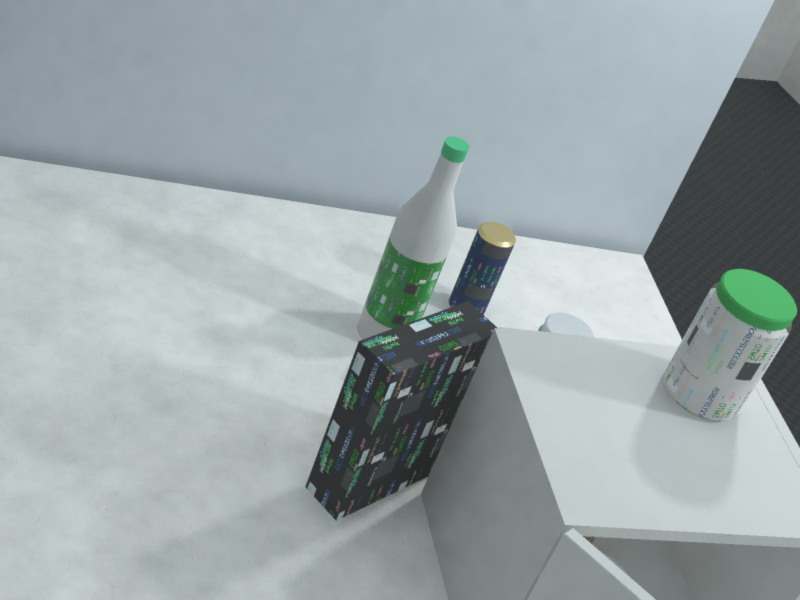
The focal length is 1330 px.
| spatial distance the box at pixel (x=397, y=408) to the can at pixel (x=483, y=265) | 0.42 meters |
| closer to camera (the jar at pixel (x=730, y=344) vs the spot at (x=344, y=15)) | the jar at pixel (x=730, y=344) |
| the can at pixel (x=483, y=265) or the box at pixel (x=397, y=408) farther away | the can |
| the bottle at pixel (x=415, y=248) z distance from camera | 1.61 meters |
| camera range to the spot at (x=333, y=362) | 1.66 meters |
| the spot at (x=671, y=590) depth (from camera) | 1.50 meters |
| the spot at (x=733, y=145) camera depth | 4.51 meters |
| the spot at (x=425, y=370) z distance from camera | 1.36 meters |
